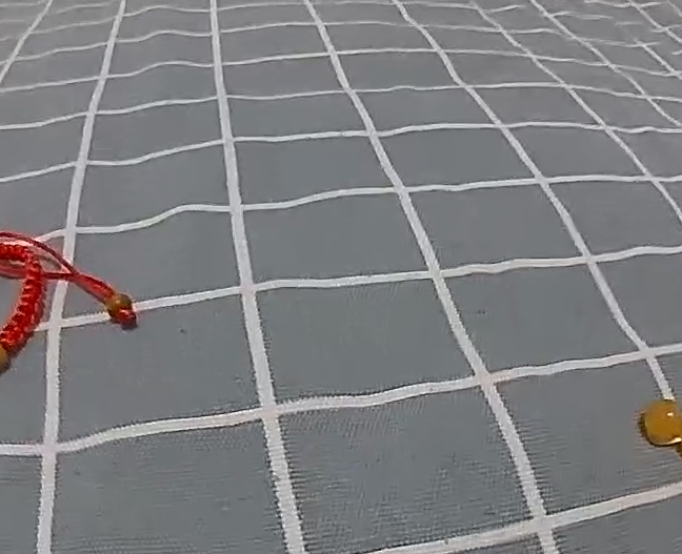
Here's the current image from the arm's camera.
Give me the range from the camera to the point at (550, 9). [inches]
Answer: Approximately 14.5 inches
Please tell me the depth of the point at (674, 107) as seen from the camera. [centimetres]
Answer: Approximately 27.8 centimetres
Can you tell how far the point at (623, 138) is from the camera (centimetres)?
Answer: Approximately 24.3 centimetres
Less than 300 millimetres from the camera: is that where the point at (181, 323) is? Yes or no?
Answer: Yes
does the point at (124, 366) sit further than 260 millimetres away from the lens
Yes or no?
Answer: No
